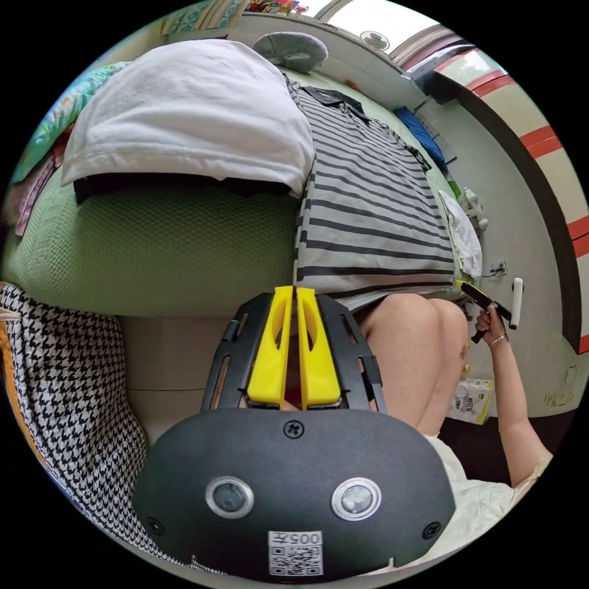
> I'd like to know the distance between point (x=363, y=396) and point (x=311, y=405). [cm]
2.2 cm
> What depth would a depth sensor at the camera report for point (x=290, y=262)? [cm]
22.2 cm
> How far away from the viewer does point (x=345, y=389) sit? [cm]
6.6 cm
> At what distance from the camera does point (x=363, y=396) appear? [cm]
6.3 cm
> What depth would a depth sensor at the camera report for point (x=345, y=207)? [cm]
24.3 cm
